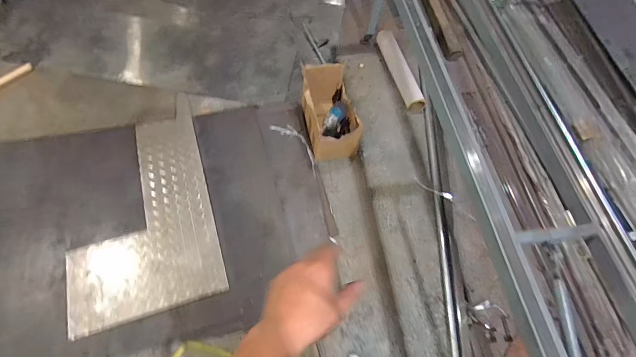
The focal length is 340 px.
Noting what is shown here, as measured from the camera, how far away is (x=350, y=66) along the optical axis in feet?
6.48

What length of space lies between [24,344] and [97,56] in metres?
1.45

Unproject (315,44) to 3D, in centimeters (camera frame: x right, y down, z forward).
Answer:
(-1.6, -79.9, 204.9)

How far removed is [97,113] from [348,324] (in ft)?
4.74

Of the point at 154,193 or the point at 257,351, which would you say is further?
the point at 154,193

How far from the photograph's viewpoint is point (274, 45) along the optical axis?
203.4 centimetres

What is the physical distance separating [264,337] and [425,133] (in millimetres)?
1573

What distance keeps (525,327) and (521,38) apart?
207.0cm

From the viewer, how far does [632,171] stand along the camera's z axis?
152.8cm

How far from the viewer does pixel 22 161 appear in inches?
58.53

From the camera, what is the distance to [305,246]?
1.36 metres

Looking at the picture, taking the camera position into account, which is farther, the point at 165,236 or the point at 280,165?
the point at 280,165

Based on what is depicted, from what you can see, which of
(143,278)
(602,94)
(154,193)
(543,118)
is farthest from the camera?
(602,94)

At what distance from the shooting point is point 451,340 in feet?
4.06

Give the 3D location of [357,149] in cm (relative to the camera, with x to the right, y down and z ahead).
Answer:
(17.8, -13.2, 154.2)

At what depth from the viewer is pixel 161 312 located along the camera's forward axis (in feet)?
3.95

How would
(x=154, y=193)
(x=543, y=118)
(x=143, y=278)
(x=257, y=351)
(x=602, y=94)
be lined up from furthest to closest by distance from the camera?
(x=602, y=94) > (x=154, y=193) > (x=143, y=278) > (x=543, y=118) > (x=257, y=351)

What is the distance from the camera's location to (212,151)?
5.108 feet

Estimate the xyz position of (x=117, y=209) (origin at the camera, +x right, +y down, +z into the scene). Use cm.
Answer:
(-80.2, 12.6, 138.0)

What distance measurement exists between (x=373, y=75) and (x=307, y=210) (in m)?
0.95

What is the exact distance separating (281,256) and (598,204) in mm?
990

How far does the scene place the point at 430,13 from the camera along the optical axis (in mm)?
2341

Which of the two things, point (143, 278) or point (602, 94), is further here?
point (602, 94)
